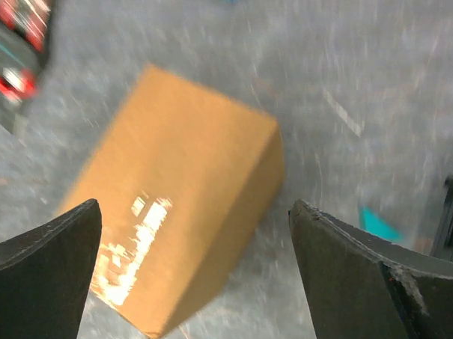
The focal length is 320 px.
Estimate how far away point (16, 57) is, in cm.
19.1
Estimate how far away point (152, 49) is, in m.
0.480
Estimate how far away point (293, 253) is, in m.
0.367
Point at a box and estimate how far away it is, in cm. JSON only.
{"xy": [181, 176], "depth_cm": 21.7}
